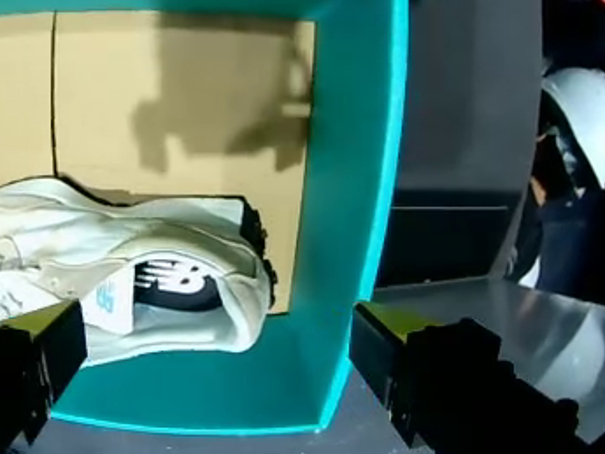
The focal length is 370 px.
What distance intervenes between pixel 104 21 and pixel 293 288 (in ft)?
0.926

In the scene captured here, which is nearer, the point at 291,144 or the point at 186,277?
the point at 186,277

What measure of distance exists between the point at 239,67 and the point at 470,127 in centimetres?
23.4

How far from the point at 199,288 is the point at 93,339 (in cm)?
8.9

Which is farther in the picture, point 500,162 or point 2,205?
point 500,162

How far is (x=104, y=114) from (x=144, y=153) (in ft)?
0.151

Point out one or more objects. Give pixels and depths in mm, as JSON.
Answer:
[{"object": "beige shoe", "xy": [109, 263], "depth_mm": 200}]

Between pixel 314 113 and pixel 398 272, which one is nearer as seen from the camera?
pixel 314 113

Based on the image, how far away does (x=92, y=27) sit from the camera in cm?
22.3

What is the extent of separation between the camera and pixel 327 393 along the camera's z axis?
0.234 m

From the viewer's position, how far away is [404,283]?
0.389 metres

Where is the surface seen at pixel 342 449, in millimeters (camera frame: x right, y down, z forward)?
(81, 362, 523)

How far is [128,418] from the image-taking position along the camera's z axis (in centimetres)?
21.9

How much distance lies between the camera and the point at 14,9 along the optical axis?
0.184 metres

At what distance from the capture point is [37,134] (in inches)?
9.48

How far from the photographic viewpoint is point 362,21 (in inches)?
7.30

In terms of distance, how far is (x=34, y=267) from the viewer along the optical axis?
19.2 cm

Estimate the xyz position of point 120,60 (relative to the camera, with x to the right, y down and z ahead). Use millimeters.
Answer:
(-138, -127, 239)
